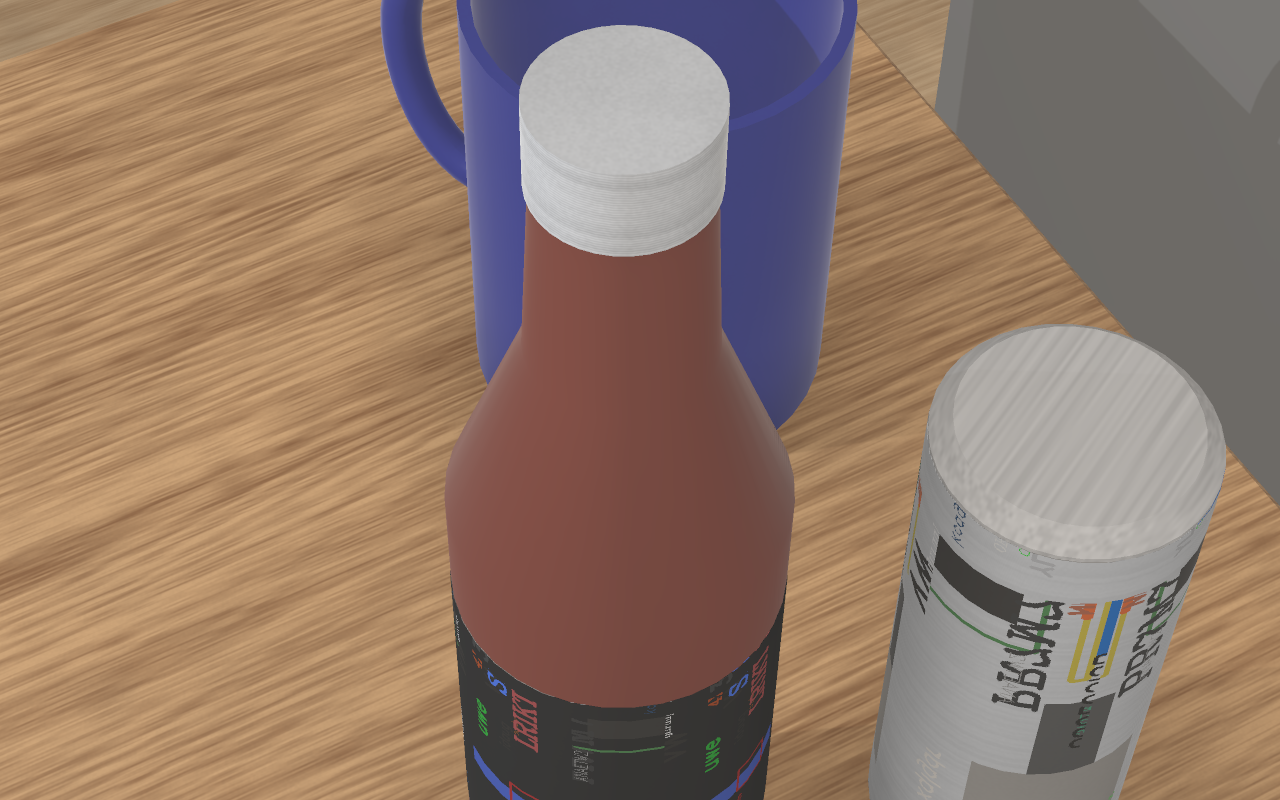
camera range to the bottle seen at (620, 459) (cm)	39
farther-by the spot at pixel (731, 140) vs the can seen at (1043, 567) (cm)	8
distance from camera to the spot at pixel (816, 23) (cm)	57
